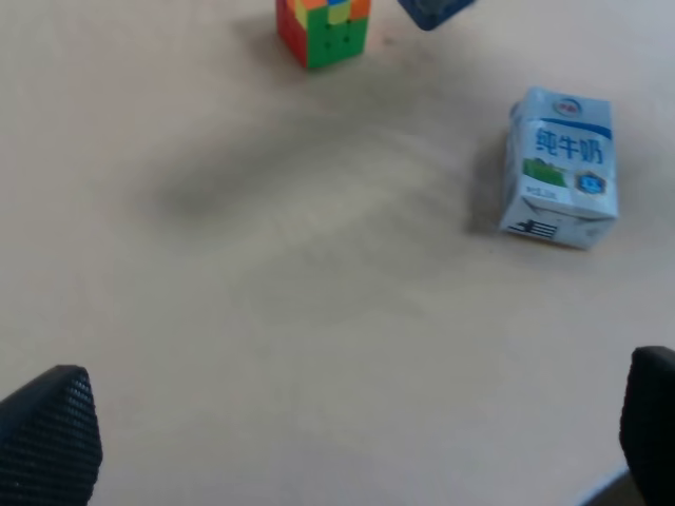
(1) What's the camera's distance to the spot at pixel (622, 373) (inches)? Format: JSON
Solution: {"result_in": 12.3}
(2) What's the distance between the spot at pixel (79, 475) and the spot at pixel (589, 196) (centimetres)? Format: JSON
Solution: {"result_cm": 29.0}
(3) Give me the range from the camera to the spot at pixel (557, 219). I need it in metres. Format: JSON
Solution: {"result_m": 0.340}
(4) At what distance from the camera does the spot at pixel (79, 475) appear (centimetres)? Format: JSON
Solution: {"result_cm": 11.3}
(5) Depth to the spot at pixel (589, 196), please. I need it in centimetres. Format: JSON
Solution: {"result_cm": 33.2}
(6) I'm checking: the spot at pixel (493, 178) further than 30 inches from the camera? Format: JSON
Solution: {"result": false}
